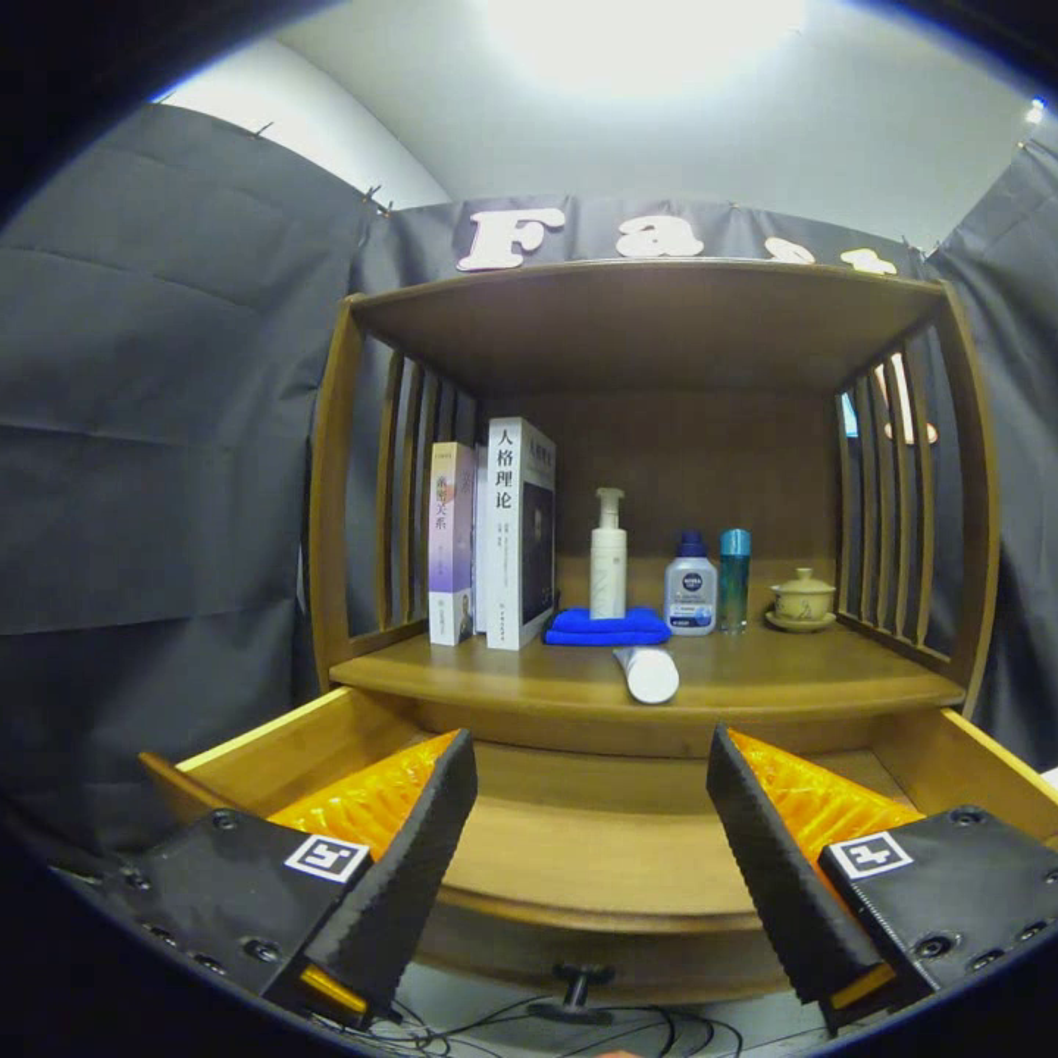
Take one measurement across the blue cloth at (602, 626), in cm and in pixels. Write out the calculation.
Physical span ≈ 12.4 cm
Edges: (548, 628), (666, 625)
Span in pixels = √((666 − 548)² + (628 − 625)²) = 118 px
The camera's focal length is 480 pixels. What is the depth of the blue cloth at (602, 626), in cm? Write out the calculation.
Depth = focal length × physical span / span in pixels = 480 × 12.4 / 118 = 50.4 cm
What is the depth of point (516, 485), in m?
0.477
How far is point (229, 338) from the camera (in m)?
0.684
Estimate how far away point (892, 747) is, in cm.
33.8
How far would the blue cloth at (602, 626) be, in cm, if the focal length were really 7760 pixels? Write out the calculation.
Depth = focal length × physical span / span in pixels = 7760 × 12.4 / 118 = 815.5 cm
